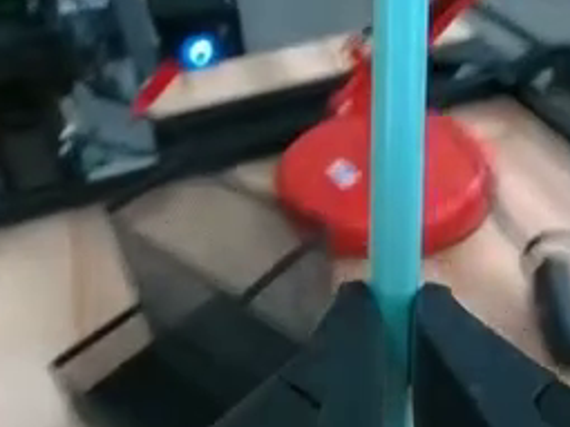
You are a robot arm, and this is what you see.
Say which is nearer to the lens: the pen at pixel [392, 130] or the organizer at pixel [215, 298]. pen
Point [325, 19] — depth (centimeters)? 273.9
Taking depth into account, what's the distance between the pen at pixel [392, 130] and the organizer at pixel [215, 298] (centimeters)? 23.3
Work out how far point [255, 153] is from the camera's viewpoint. Measure in centimeters. 54.9
Depth estimate for point [296, 340], please. Measure in centimeters. 32.2
What distance is point [327, 90] from the camera at (centimeters)? 58.7
Between point [562, 16] and point [340, 320], which is further from where the shot was taken? point [562, 16]
need distance point [562, 16] to point [340, 320]
Measure in centimeters. 281.0
